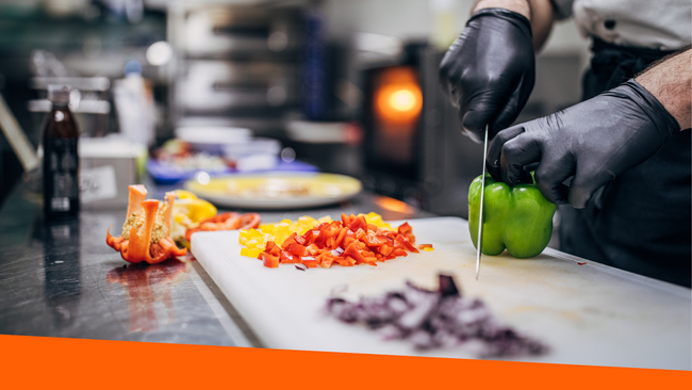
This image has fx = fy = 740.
Operator: how far the knife at [481, 206] from the black glove at [582, 143]
[m] Digits only.
Robot: 0.110
Operator: How far is the chopped red onion at [435, 320] from where the picture was taken? [m] Digits only.
Robot: 0.552
Operator: how long is the white plate at [277, 190] actually, not in the image
[m] Digits only.
Robot: 0.281
